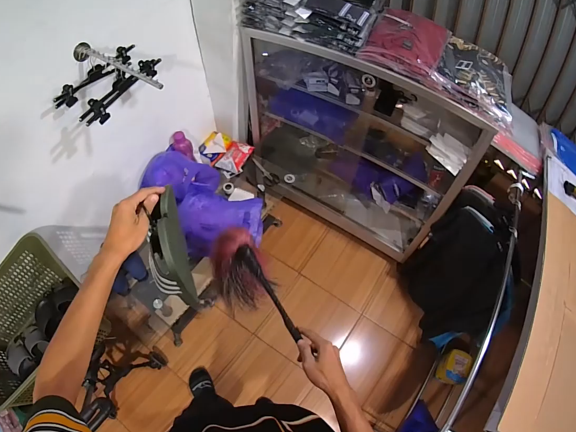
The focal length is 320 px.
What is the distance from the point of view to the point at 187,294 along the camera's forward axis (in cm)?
60.6

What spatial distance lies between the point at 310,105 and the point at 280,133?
0.27 metres

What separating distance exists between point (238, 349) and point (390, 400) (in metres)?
0.85

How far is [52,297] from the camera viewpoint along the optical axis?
0.91 m

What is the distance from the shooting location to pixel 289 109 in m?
1.84

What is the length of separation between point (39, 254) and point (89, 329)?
2.670 feet

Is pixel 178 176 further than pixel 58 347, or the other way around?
pixel 178 176

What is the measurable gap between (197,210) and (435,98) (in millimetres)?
938

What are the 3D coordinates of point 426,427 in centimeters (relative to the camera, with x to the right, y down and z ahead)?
(47.7, 61.8, 77.2)

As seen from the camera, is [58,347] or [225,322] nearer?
[58,347]

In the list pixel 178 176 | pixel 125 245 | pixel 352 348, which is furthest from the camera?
pixel 352 348

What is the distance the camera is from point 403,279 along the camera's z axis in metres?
1.64

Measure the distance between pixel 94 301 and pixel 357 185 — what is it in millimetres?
1240

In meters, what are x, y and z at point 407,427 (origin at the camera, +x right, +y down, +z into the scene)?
(0.415, 0.619, 0.787)

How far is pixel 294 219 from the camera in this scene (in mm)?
1837

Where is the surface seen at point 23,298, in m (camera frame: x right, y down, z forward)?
(-1.018, 0.329, 0.912)

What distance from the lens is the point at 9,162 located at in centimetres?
68.1

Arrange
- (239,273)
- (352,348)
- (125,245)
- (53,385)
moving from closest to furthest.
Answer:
1. (53,385)
2. (125,245)
3. (239,273)
4. (352,348)

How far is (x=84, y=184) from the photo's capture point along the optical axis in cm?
102.0

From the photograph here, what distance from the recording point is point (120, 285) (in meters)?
1.21

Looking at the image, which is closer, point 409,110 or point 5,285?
point 5,285

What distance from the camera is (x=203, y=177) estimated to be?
127.4 cm

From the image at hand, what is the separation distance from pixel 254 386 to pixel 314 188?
112.1 centimetres
